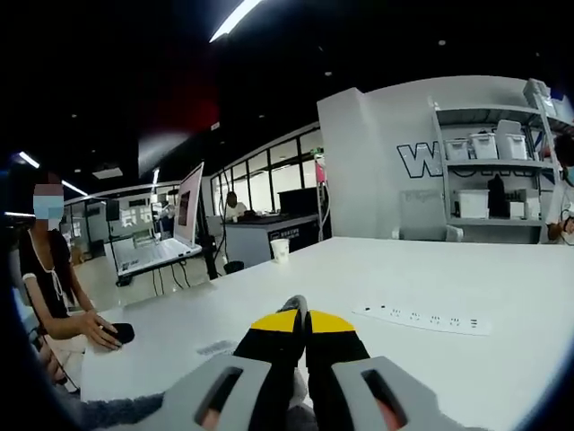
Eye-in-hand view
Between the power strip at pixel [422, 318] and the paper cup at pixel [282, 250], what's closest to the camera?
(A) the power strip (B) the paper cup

A

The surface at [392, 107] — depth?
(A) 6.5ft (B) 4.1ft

A

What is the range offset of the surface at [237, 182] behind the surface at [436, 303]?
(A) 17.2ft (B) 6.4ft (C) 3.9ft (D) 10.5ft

A

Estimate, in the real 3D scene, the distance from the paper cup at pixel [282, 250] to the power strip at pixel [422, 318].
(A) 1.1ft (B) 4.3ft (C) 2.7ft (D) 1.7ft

D

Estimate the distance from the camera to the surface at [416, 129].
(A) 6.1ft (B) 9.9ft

A

